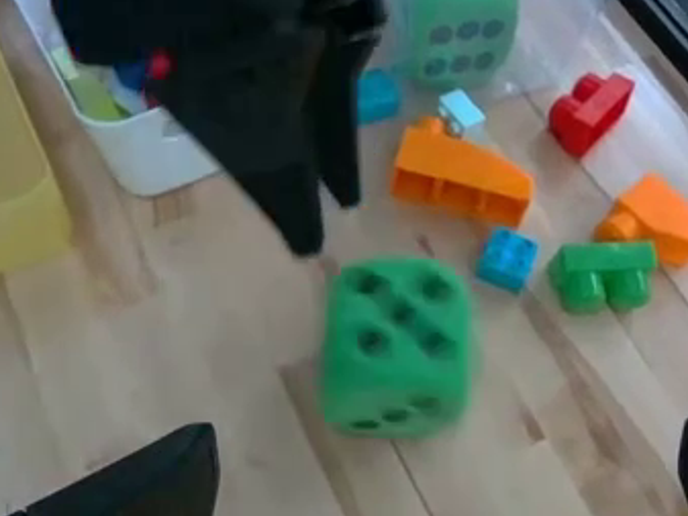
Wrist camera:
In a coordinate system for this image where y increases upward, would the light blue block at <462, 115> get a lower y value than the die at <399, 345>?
no
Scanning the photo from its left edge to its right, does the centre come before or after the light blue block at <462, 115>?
before
